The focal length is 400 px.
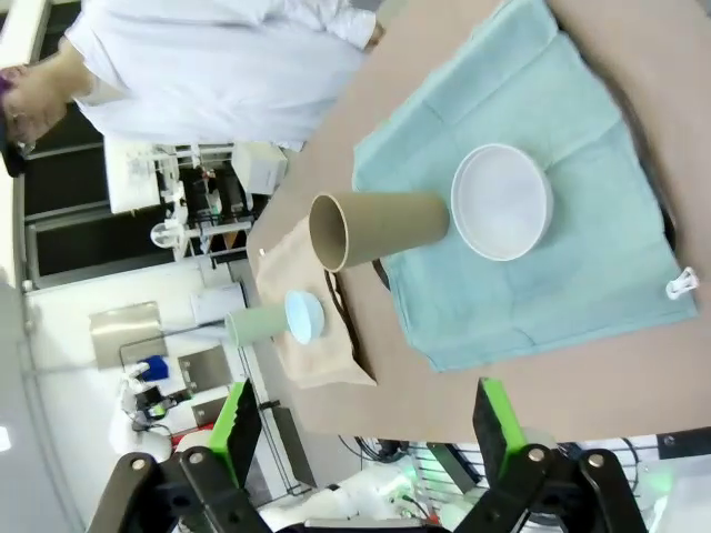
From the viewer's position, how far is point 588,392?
39.0cm

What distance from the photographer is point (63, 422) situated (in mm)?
3282

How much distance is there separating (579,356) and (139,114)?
855mm

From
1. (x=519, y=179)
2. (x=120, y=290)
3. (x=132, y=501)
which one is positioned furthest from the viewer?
(x=120, y=290)

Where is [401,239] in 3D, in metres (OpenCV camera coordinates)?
(0.061, -0.043, 0.432)

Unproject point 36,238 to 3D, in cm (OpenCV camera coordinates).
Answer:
(-327.9, -43.2, 339.8)

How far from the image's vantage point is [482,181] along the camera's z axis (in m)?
0.39

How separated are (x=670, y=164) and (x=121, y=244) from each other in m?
4.42

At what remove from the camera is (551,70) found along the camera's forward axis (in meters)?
0.31

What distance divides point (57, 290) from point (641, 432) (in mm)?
4558

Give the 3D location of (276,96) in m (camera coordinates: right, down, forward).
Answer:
(-0.140, -0.370, 0.755)

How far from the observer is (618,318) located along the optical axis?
0.32m

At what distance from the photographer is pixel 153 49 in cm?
60.6

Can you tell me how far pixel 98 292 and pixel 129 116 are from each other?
11.980 feet

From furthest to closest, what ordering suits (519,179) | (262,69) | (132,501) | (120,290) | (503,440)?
(120,290), (262,69), (519,179), (503,440), (132,501)

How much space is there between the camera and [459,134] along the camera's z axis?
424mm

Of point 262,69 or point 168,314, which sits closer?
point 262,69

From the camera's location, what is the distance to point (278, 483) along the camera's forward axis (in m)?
3.78

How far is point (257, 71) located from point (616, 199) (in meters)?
0.67

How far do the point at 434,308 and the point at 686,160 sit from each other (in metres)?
0.35

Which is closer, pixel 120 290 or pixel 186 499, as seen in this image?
pixel 186 499

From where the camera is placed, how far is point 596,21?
267mm

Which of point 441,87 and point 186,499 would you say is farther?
point 441,87
